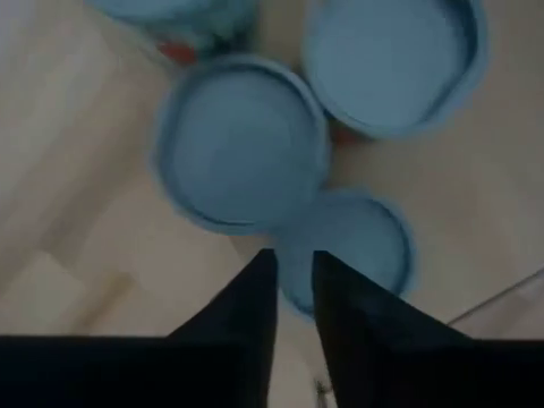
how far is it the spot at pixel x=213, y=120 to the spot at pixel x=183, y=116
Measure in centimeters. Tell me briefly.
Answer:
Between the spot at pixel x=213, y=120 and the spot at pixel x=183, y=116, the distance is 1.1 centimeters.
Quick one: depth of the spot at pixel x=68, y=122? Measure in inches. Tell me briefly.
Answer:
The spot at pixel x=68, y=122 is at a depth of 9.1 inches.
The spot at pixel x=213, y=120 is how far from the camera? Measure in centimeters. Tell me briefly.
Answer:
Relative to the camera, the spot at pixel x=213, y=120 sits at a depth of 13.9 centimeters.
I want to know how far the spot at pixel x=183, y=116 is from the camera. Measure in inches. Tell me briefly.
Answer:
The depth of the spot at pixel x=183, y=116 is 5.4 inches.
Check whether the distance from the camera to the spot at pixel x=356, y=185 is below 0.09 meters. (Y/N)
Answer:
N.
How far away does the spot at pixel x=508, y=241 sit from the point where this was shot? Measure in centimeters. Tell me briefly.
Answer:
Seen from the camera, the spot at pixel x=508, y=241 lies at a depth of 21.1 centimeters.
